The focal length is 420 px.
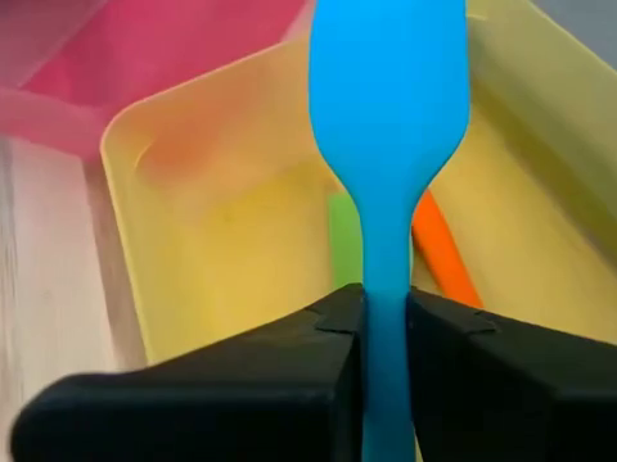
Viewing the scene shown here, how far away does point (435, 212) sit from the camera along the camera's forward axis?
19.7 centimetres

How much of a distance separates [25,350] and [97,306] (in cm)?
3.9

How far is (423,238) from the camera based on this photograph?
19.2 cm

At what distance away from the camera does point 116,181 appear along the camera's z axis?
0.552 ft

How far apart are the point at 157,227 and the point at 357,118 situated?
0.126m

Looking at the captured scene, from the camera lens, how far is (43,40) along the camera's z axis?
0.320m

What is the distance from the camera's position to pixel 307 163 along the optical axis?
23.2cm

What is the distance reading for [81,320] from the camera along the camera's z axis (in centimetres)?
21.9

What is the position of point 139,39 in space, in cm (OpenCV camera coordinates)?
(-13.1, -15.0, 33.4)

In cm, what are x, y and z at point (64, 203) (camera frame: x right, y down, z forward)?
(-14.7, -1.7, 26.2)

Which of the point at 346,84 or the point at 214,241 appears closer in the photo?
the point at 346,84

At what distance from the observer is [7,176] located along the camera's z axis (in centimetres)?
28.4

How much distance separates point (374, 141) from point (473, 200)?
0.133 metres

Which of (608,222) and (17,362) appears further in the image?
(17,362)

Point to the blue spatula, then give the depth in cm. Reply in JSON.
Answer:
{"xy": [387, 90], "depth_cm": 9.5}

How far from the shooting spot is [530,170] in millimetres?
204

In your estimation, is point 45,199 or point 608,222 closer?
point 608,222

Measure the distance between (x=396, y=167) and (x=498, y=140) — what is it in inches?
6.02
